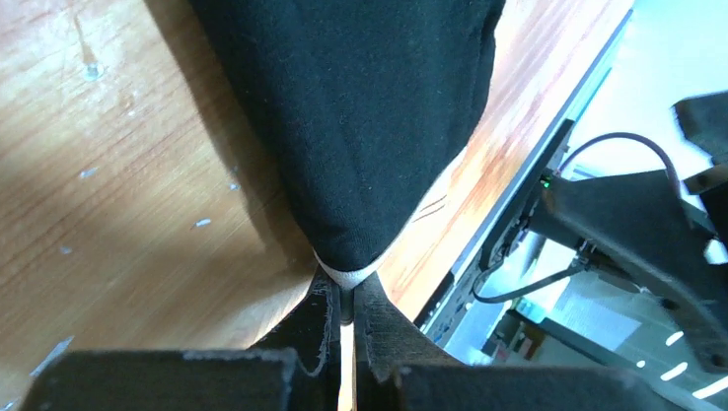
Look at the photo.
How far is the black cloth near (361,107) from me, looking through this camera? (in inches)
4.3 inches
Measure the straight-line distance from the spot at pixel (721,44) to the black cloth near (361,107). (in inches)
24.8 inches
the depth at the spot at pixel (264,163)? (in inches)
4.1 inches
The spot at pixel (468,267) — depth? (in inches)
14.8 inches
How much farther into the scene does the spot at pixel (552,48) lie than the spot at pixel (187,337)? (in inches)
7.3 inches
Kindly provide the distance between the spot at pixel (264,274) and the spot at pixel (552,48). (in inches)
10.3 inches
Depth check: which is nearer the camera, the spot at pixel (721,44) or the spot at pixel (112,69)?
the spot at pixel (112,69)
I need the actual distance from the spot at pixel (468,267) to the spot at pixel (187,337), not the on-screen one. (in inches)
11.9 inches
